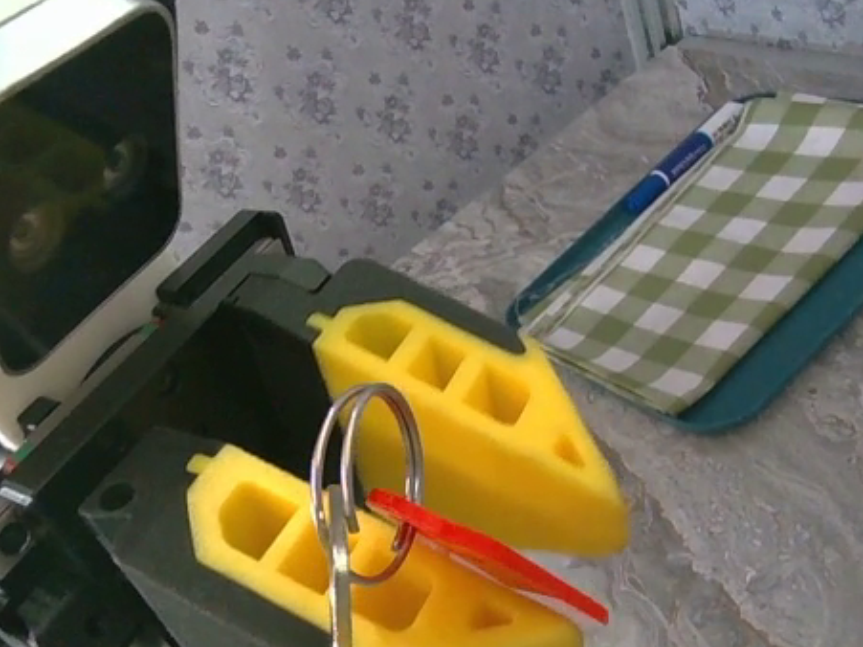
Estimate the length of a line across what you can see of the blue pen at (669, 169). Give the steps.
True span ≈ 13.3 cm
Edges: (626, 209), (741, 105)
Span in pixels = √((741 - 626)² + (209 - 105)²) = 155 px
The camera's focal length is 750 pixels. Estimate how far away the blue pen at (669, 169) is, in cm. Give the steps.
Distance = focal length · true span / span in pixels = 750 · 13.3 / 155 = 64.4 cm
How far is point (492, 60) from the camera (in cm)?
76.4
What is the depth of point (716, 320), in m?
0.512
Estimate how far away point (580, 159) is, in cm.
71.9
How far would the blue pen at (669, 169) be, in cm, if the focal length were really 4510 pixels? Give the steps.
Distance = focal length · true span / span in pixels = 4510 · 13.3 / 155 = 387.0 cm
